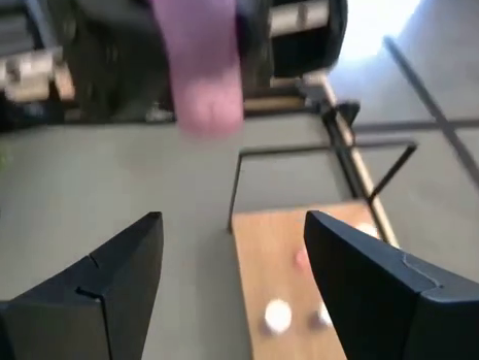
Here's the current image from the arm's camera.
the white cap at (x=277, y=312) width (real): 2.6 centimeters
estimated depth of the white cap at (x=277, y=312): 33.6 centimeters
